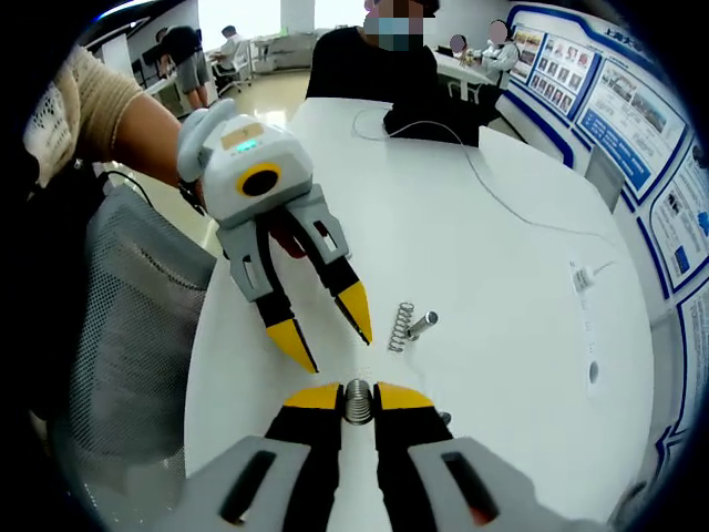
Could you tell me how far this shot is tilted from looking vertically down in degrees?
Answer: 30
